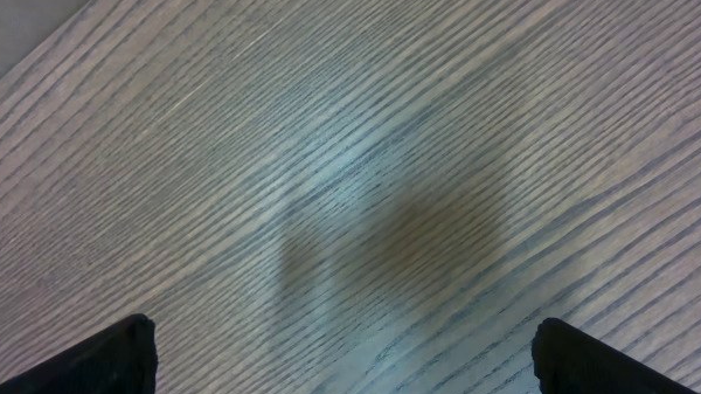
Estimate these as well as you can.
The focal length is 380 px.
The distance between the camera and the spot at 608,333 comes out to 18.5 cm.
The distance between the camera and the spot at 84,19 comes out to 21.8 cm.
The distance between the camera and the spot at 444,255 comes out to 19.4 cm.
The distance between the camera and the spot at 388,233 comes out to 19.7 cm.
The distance between the camera and the spot at 485,80 comes out to 19.1 cm.
